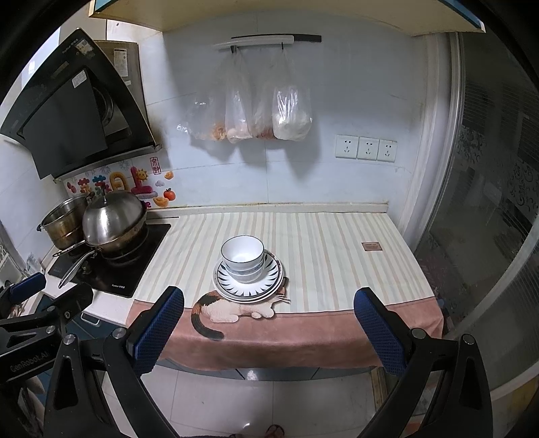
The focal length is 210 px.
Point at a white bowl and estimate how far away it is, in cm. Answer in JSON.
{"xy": [242, 253], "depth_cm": 57.5}
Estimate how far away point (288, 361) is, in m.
0.49
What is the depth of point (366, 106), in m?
0.58
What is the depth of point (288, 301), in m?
0.54
